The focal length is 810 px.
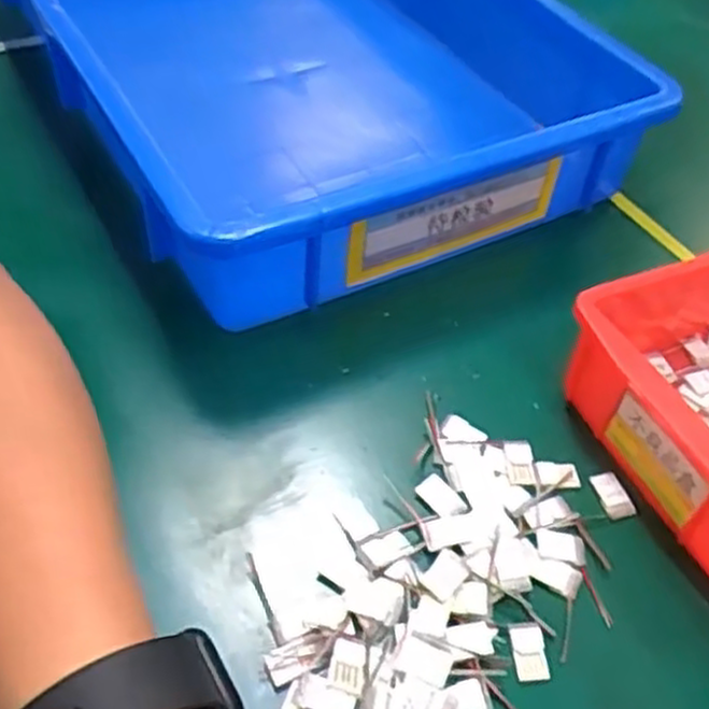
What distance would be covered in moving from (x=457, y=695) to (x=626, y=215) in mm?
311

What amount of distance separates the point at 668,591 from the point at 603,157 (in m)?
0.228

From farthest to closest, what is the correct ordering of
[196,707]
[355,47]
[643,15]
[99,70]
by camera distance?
[643,15] → [355,47] → [99,70] → [196,707]

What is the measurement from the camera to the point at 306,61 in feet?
1.738

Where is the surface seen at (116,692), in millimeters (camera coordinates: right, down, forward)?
(-61, 86, 216)

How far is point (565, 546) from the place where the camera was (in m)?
0.325

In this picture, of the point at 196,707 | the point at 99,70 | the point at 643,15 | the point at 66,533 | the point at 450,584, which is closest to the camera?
the point at 196,707

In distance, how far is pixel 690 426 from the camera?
298 millimetres

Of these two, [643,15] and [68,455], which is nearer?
[68,455]

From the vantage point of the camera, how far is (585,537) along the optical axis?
328 millimetres

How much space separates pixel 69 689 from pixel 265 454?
0.144m

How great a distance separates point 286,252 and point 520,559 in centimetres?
15.9

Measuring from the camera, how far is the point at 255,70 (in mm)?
533

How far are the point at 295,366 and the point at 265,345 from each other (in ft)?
0.066

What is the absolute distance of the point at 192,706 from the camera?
0.221 m

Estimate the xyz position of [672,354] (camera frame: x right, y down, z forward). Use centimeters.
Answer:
(15.6, 0.0, 39.0)

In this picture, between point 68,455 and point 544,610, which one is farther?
point 544,610

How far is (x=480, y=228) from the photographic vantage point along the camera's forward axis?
1.389ft

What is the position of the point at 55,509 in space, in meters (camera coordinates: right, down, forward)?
(-0.095, 0.049, 0.268)

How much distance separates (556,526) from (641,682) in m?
0.064

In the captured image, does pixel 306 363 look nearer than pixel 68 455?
No

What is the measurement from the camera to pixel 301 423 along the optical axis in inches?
14.18

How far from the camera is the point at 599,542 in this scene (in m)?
0.329
